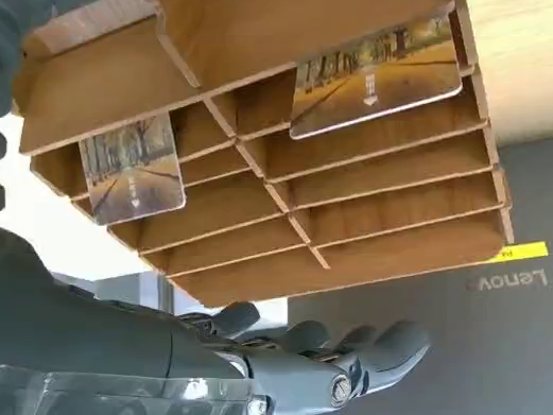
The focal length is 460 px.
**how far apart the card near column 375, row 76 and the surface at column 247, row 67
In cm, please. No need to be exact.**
Approximately 5 cm

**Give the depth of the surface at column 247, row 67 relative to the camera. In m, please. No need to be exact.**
Approximately 0.17 m

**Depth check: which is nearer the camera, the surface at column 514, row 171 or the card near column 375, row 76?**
The card near column 375, row 76

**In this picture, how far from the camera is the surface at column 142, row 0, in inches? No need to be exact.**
Approximately 8 in

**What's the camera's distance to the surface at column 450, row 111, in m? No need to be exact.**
Approximately 0.18 m

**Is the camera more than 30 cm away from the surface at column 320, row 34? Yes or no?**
No

